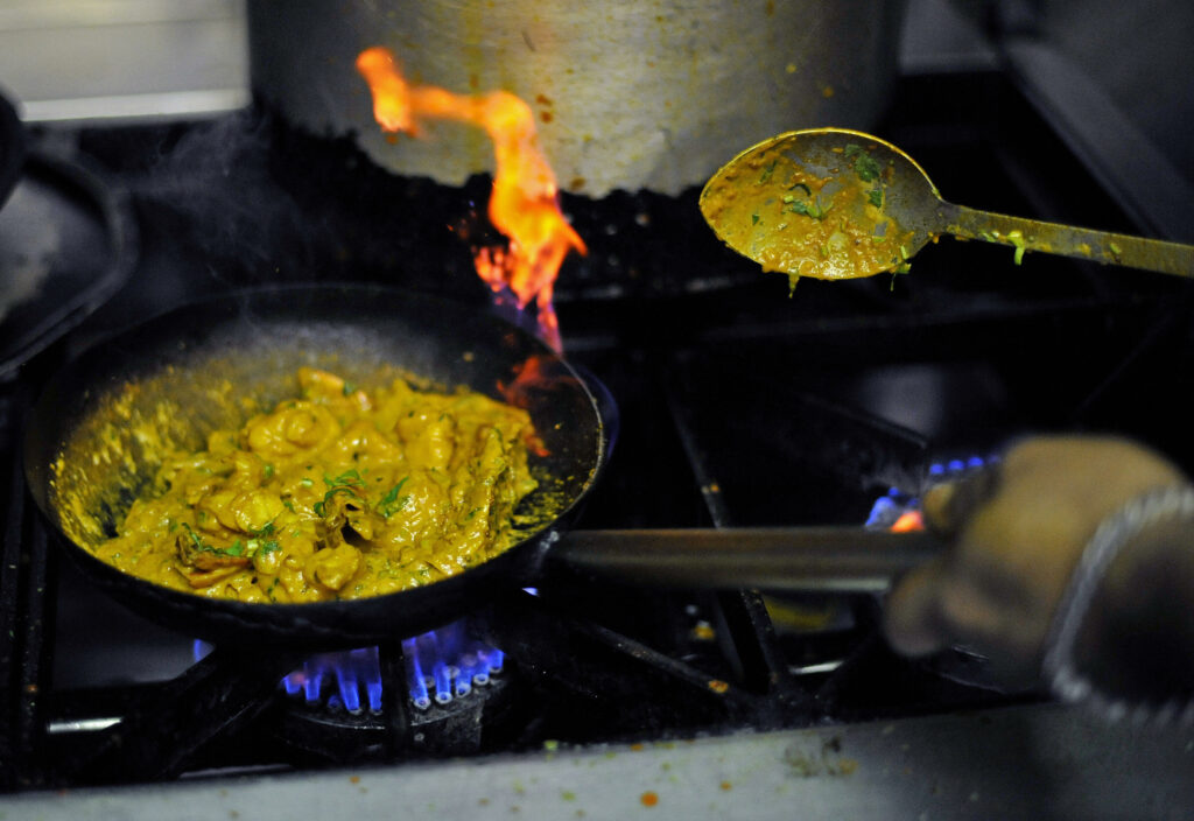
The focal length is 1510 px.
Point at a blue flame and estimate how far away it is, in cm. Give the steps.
Position in the image: (420, 660)
Endpoints: (282, 686), (504, 658)
Size in pixels = √((504 - 282)² + (686 - 658)²) = 224 px
Actual size ≈ 9.6 cm
Depth = focal length × actual size / size in pixels = 1510 × 9.6 / 224 = 64.7 cm
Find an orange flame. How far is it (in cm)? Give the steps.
Position in the image: (510, 181)
Endpoints: (379, 47), (557, 350)
Size in pixels = √((557 - 379)² + (350 - 47)²) = 351 px
Actual size ≈ 16.7 cm
Depth = focal length × actual size / size in pixels = 1510 × 16.7 / 351 = 71.8 cm
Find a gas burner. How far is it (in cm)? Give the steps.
Position in the image: (420, 706)
Endpoints: (282, 717), (511, 679)
Size in pixels = √((511 - 282)² + (717 - 679)²) = 232 px
Actual size ≈ 9.9 cm
Depth = focal length × actual size / size in pixels = 1510 × 9.9 / 232 = 64.4 cm
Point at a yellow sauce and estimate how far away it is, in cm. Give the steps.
Position in the image: (335, 497)
Endpoints: (98, 544), (525, 457)
Size in pixels = √((525 - 98)² + (544 - 457)²) = 436 px
Actual size ≈ 19.4 cm
Depth = focal length × actual size / size in pixels = 1510 × 19.4 / 436 = 67.2 cm
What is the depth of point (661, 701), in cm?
61.0
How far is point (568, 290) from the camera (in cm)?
75.9
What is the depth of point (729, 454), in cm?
78.1
